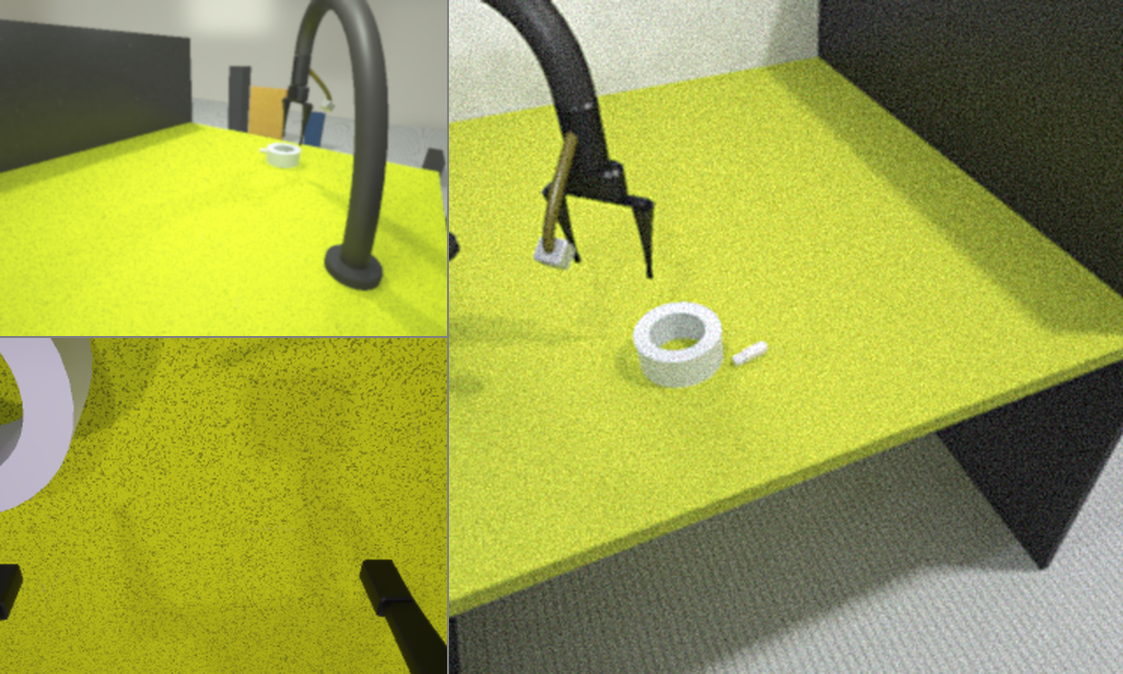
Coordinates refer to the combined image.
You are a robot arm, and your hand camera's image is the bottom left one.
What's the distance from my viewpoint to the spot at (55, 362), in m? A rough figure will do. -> 0.14 m.
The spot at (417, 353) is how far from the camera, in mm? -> 208 mm.
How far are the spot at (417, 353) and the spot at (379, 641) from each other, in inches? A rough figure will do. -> 9 in.
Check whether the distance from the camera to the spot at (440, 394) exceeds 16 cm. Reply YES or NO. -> YES.
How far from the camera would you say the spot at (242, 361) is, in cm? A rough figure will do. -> 20 cm.
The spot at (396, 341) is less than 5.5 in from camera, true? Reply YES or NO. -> NO.
